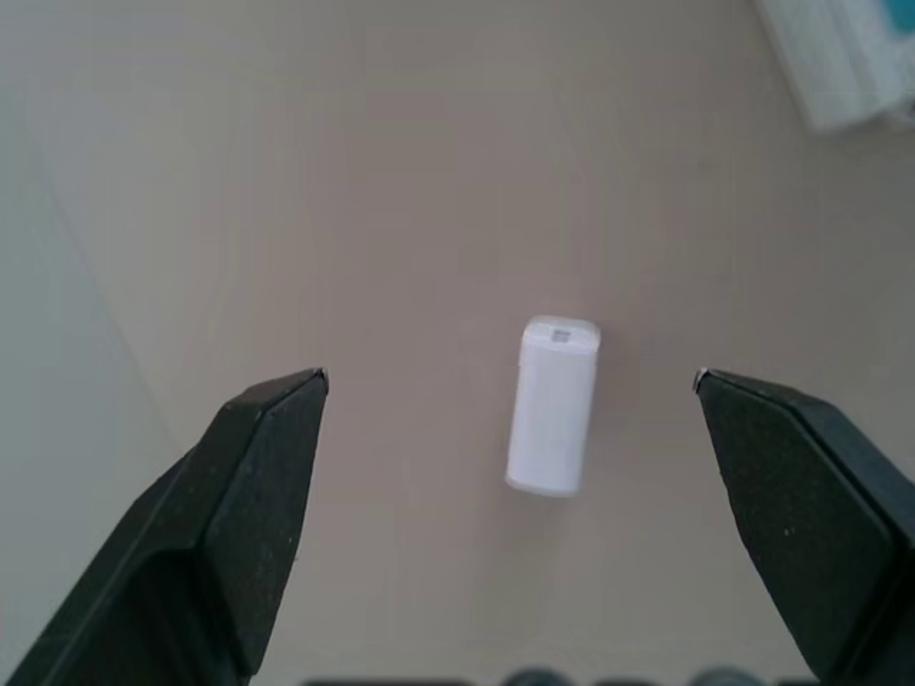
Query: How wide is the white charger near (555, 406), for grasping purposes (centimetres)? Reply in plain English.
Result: The white charger near (555, 406) is roughly 2.1 centimetres across.
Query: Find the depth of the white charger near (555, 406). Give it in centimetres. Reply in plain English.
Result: Measured from the camera, the white charger near (555, 406) is 15.8 centimetres away.
